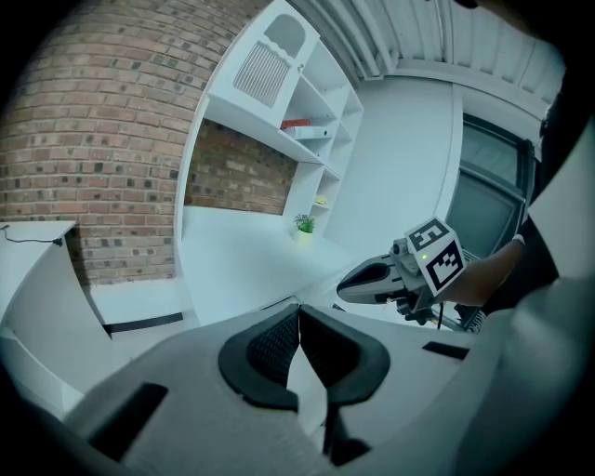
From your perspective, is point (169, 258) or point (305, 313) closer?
point (305, 313)

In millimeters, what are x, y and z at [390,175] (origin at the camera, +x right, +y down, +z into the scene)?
(809, -528, 1043)

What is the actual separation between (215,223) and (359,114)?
1350 mm

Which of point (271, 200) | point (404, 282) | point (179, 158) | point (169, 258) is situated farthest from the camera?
point (271, 200)

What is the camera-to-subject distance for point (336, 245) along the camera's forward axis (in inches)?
42.26

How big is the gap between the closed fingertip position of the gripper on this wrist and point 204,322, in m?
0.251

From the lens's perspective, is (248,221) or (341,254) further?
(341,254)

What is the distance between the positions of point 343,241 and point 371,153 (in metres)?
0.886

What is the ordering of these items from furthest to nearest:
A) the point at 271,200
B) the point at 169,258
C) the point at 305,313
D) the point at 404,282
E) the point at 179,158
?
the point at 271,200
the point at 169,258
the point at 179,158
the point at 404,282
the point at 305,313

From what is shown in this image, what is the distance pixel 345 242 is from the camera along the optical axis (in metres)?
1.318

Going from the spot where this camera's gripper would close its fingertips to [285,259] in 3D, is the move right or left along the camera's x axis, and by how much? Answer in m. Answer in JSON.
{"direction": "left", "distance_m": 0.060}

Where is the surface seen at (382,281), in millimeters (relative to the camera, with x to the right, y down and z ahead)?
(127, 69, 189)

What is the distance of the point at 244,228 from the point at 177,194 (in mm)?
380

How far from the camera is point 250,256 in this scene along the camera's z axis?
52.0 cm

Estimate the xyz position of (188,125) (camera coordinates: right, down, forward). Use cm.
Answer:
(-52.2, -52.3, 46.3)

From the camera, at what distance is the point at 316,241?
39.96 inches

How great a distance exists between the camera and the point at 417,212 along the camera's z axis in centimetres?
93.4

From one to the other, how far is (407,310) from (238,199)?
936mm

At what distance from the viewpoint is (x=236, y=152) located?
700 millimetres

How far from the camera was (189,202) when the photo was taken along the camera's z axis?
0.628 m

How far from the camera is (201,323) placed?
214 mm

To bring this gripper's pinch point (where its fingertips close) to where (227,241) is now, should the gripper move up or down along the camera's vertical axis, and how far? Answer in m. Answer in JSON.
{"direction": "up", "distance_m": 0.030}

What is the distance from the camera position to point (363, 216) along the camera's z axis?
3.960 ft

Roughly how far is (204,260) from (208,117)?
62.7 centimetres

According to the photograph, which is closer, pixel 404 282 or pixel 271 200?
pixel 404 282

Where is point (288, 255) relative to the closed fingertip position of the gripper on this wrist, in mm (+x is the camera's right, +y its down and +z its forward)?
(-52, 37, 532)

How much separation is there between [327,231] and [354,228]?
27.6 cm
